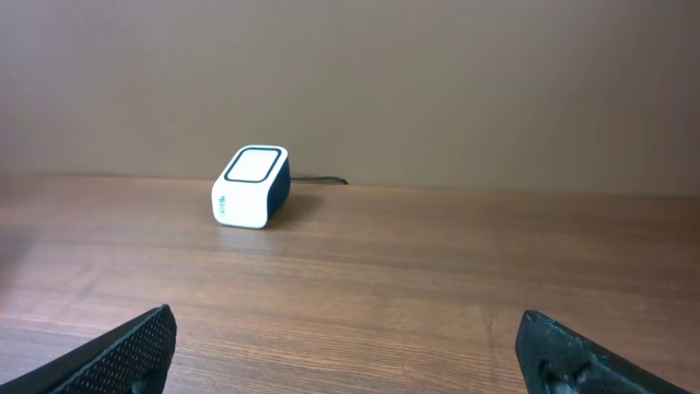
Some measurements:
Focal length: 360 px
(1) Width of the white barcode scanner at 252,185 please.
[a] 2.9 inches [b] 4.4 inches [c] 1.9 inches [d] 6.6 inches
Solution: b
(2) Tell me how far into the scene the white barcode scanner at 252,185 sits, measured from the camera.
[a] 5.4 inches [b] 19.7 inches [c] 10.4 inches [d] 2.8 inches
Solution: b
